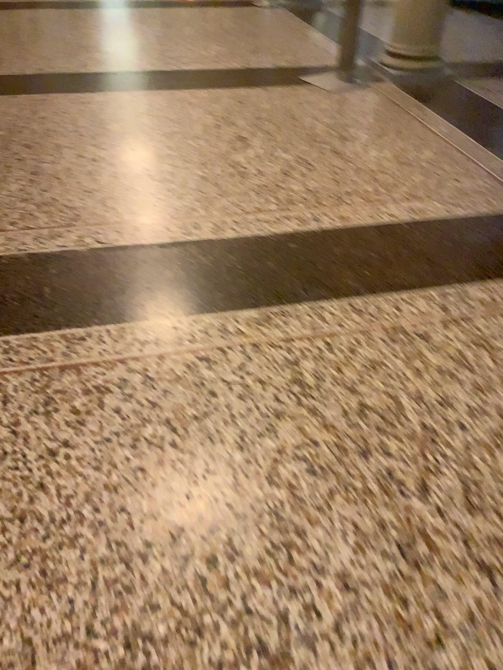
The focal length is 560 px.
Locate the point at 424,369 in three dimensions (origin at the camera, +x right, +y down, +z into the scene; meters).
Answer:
(0.57, 0.13, 1.82)

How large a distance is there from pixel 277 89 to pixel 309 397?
3466mm

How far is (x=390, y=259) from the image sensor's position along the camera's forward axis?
7.78ft

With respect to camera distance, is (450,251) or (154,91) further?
(154,91)

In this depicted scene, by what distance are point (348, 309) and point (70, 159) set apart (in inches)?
74.7

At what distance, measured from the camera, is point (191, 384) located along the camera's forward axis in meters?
1.72

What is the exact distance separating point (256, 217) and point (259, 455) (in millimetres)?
1409

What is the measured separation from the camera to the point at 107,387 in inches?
66.8

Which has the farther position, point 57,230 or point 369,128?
point 369,128

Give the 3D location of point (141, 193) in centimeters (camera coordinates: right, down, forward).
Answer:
(-54, -67, 278)

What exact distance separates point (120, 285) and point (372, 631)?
145 cm

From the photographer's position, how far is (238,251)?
2365 millimetres

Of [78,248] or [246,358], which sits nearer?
[246,358]

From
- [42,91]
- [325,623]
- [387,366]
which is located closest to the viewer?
[325,623]

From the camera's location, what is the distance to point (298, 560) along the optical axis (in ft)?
4.19

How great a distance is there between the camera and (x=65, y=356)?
70.9 inches

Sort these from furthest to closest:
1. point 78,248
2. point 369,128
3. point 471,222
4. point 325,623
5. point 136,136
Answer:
point 369,128 > point 136,136 > point 471,222 > point 78,248 > point 325,623

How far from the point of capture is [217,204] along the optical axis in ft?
8.91

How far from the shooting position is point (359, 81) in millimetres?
4500

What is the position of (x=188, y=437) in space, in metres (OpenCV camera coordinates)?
(-0.17, 0.30, 1.55)

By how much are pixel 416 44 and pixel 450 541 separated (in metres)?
4.15

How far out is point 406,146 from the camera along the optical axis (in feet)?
11.5

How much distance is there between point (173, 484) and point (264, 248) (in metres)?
1.24
